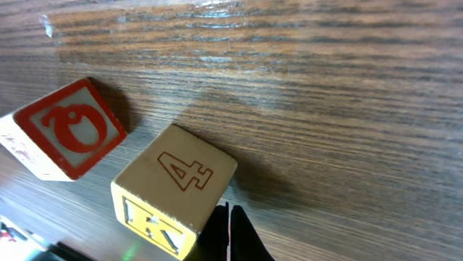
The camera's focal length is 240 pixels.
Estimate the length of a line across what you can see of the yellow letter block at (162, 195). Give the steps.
Real span ≈ 3.9 cm
Edge pixels: (140, 235), (196, 137)
Span in pixels = √((196 − 140)² + (235 − 137)²) = 113 px
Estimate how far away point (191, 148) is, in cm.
8.3
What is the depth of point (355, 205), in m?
0.07
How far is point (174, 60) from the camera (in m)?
0.07
